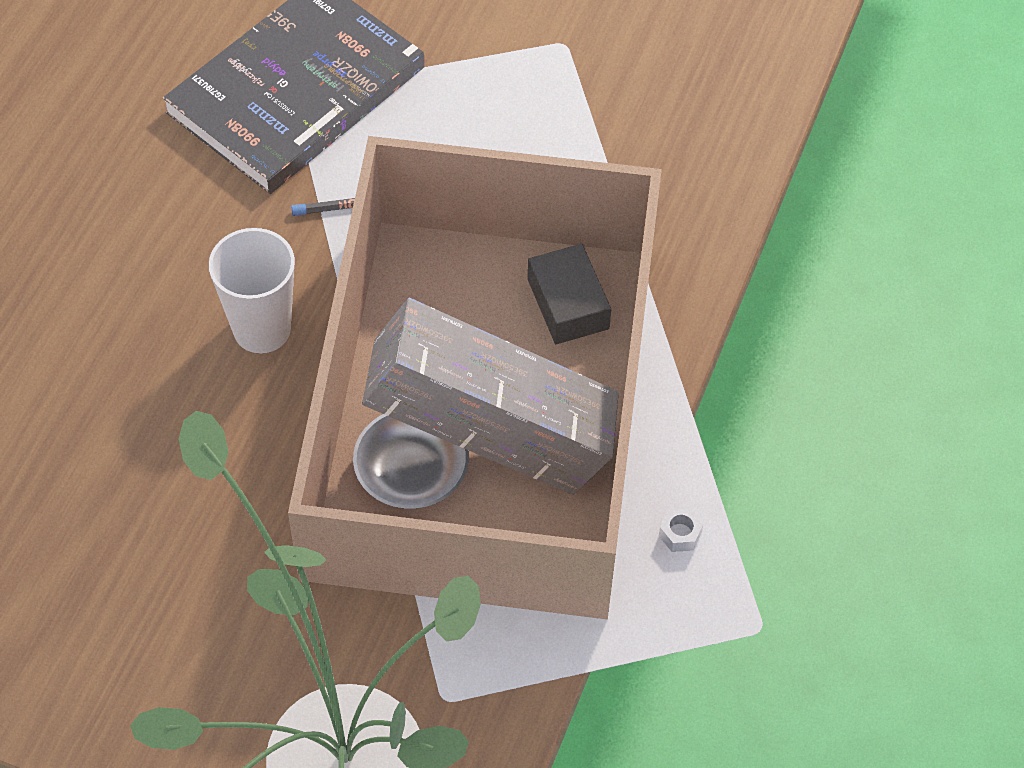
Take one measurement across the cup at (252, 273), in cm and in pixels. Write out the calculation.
True size ≈ 11.4 cm
Endpoints: (252, 228), (252, 351)
Apparent size = 351 - 228 = 123 px
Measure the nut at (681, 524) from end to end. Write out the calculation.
True size ≈ 3.6 cm
Endpoints: (681, 508), (681, 550)
Apparent size = 550 - 508 = 42 px
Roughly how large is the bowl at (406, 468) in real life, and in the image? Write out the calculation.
True size ≈ 9.4 cm
Endpoints: (355, 446), (455, 489)
Apparent size = √((455 - 355)² + (489 - 446)²) = 109 px
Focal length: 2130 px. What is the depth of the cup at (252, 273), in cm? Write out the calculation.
Distance from the camera = focal length × true size / apparent size = 2130 × 11.4 / 123 = 197.4 cm
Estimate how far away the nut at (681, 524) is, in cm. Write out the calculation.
Distance from the camera = focal length × true size / apparent size = 2130 × 3.6 / 42 = 182.6 cm
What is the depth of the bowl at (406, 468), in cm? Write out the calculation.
Distance from the camera = focal length × true size / apparent size = 2130 × 9.4 / 109 = 183.7 cm
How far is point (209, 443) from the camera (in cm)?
138.9
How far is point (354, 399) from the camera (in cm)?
186.8
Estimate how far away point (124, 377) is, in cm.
188.1
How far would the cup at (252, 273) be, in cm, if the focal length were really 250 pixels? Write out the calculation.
Distance from the camera = focal length × true size / apparent size = 250 × 11.4 / 123 = 23.2 cm
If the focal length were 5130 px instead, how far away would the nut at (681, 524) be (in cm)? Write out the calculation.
Distance from the camera = focal length × true size / apparent size = 5130 × 3.6 / 42 = 439.7 cm
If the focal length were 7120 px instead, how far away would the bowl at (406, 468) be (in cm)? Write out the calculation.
Distance from the camera = focal length × true size / apparent size = 7120 × 9.4 / 109 = 614.0 cm
